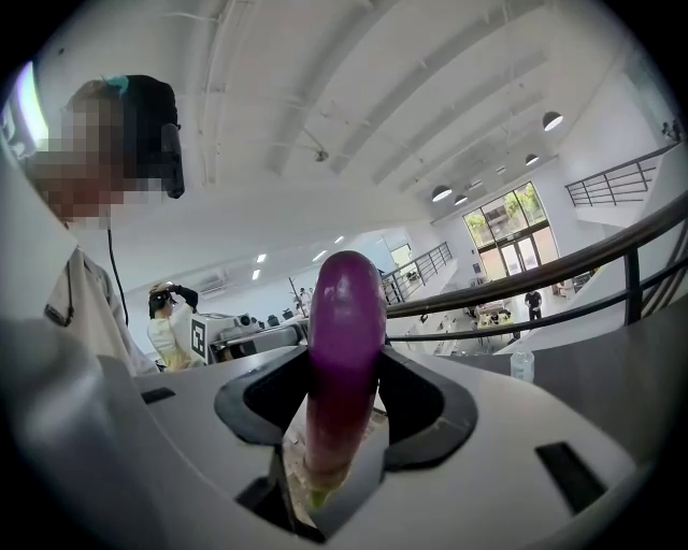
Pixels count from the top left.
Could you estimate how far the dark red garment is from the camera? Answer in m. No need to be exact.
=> not in frame
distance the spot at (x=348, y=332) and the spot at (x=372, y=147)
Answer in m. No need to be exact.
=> 3.6 m
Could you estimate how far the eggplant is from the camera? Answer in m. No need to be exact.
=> 0.1 m
